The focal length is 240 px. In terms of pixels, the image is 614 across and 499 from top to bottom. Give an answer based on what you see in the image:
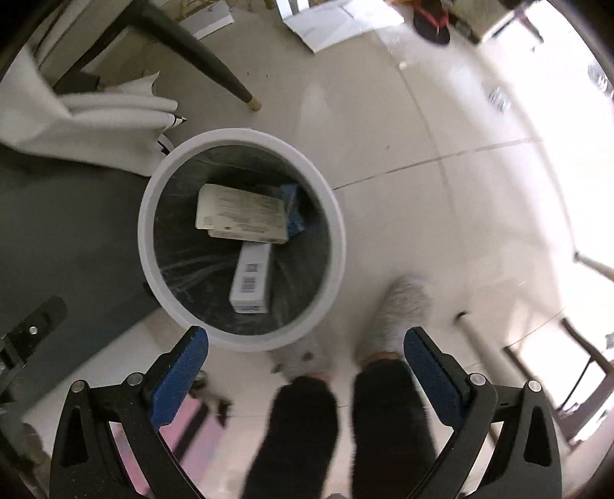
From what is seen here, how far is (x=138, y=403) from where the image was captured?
0.052 metres

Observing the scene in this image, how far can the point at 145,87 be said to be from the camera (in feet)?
0.887

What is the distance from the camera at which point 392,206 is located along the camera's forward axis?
17.69 inches

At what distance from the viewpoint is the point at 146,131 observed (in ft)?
1.032

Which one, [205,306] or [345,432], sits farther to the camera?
[345,432]

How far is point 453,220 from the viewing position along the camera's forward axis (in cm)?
43.6

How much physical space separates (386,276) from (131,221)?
0.560 m

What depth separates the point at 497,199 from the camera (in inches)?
15.84

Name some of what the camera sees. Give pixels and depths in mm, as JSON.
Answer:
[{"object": "floor", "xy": [422, 192], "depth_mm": 431}, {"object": "bin", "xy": [154, 199], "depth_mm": 233}]

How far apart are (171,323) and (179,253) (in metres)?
0.396

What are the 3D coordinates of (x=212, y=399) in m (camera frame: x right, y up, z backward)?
(-0.305, -0.461, -0.649)

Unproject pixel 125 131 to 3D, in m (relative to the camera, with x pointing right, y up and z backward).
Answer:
(-0.301, 0.217, -0.268)

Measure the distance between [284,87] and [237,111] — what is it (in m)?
0.112

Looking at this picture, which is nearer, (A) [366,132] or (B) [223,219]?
(B) [223,219]

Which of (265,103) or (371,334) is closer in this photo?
(265,103)

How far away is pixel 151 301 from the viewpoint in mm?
450

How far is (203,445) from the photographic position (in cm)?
48.7

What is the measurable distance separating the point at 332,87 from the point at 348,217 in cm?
28.2
